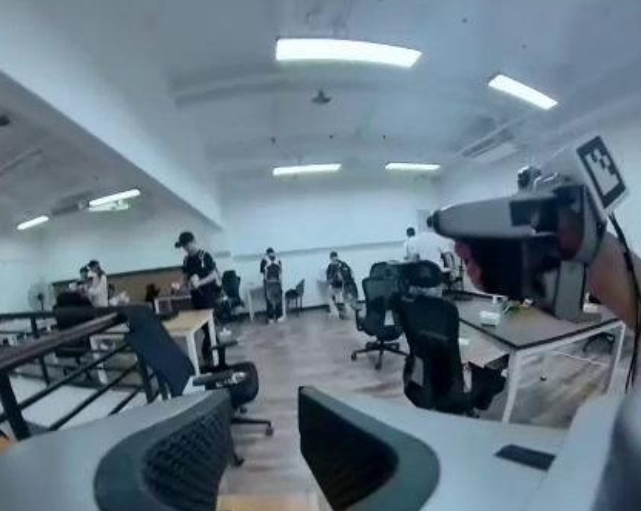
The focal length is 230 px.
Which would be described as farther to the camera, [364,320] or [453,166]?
[453,166]

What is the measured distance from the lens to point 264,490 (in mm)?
891

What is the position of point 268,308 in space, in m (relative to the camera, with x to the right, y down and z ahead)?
(-1.038, 1.098, 4.633)

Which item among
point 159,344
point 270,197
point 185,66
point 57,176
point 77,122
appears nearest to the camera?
point 77,122

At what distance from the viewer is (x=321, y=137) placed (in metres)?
4.325

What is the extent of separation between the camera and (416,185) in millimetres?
6236

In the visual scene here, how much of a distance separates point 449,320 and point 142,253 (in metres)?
5.965

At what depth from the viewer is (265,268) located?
15.319 ft

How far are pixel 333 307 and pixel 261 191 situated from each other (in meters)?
3.046

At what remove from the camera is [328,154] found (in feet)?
16.392

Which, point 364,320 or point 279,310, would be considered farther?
point 279,310

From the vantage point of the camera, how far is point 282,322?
4463mm

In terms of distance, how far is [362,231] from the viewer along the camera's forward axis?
227.99 inches

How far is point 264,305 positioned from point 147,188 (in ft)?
12.447

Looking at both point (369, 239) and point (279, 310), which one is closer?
point (279, 310)

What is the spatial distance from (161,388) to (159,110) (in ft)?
9.259

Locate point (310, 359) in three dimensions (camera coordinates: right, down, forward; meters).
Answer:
(-0.083, 1.260, 2.689)

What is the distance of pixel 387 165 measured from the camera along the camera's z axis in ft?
15.714

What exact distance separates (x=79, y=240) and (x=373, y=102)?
23.866 ft

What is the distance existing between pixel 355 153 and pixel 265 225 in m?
2.542

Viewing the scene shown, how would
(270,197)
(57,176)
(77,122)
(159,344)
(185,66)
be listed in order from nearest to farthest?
(77,122), (159,344), (185,66), (57,176), (270,197)

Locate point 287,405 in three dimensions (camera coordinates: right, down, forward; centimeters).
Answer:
(-23.0, 128.4, 175.1)

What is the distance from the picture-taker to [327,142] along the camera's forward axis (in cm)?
453.6
